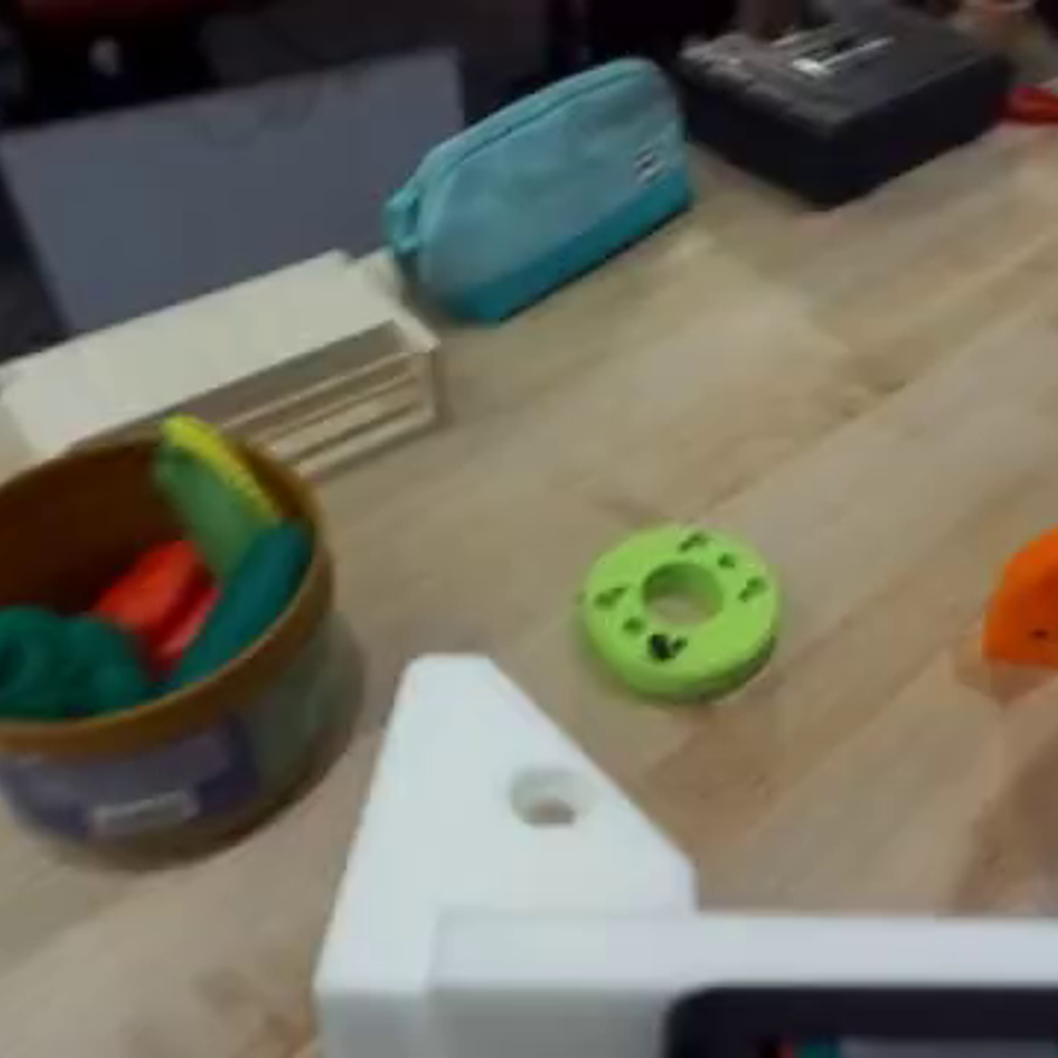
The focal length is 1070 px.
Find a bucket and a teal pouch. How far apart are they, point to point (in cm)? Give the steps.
Bucket: pixel (160, 777), depth ≈ 35.4 cm
Teal pouch: pixel (527, 201), depth ≈ 64.1 cm
Difference across the image ≈ 29.2 cm
Depth difference = 64.1 - 35.4 = 28.7 cm
Straight-line distance = √(difference across the image² + depth difference²) = √(29.2² + 28.7²) = 40.9 cm
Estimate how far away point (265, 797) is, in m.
0.40
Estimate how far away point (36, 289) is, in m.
2.04
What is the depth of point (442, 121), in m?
1.59
